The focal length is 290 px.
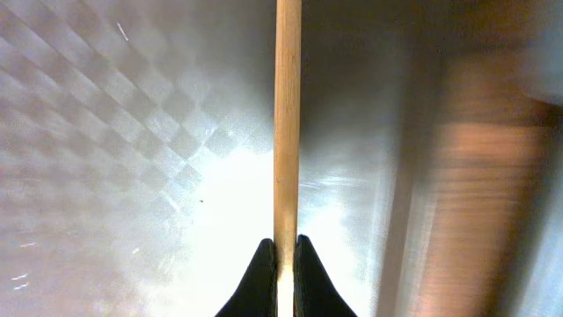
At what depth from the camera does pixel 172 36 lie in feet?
0.404

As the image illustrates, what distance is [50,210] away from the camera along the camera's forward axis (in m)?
0.162

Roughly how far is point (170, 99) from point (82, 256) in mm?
118

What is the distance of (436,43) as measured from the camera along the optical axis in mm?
114

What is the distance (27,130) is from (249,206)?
4.77 inches

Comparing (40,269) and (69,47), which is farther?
(40,269)

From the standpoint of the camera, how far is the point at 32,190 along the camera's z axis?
15.9cm

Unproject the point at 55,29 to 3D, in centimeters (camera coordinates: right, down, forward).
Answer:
(-10.0, -5.7, 12.7)

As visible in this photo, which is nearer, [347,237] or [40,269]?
[347,237]

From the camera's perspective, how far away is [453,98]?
12.1 cm

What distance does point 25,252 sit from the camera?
17.5cm

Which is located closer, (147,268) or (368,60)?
(368,60)

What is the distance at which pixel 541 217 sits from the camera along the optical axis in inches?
5.26

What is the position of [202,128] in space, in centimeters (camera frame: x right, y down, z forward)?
(-3.6, -1.4, 13.6)

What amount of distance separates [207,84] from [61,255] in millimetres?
145

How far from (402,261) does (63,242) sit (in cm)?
19.6

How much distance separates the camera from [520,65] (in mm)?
113

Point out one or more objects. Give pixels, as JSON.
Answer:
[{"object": "chopstick", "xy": [288, 114]}]
